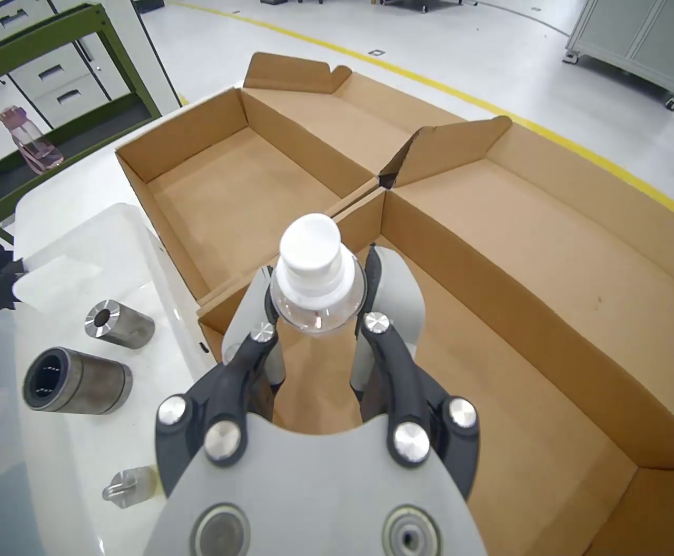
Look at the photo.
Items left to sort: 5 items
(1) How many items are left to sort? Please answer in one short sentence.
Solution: There are 5 items left to sort.
(2) Which object has the greater depth, pixel (86, 397) or pixel (303, 315)?
Solution: pixel (86, 397)
(3) Give me the depth of the bottle at (310, 251). Measure in cm. Leave out the unit.
Solution: 8.1
(4) Say the depth of pixel (249, 205). Measure in cm. Leave out the unit.
Solution: 34.6
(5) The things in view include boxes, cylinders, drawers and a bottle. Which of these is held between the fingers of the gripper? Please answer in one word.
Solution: Bottle
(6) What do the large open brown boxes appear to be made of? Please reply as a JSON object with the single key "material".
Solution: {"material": "cardboard"}
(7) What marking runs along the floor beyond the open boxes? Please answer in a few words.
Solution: A yellow line
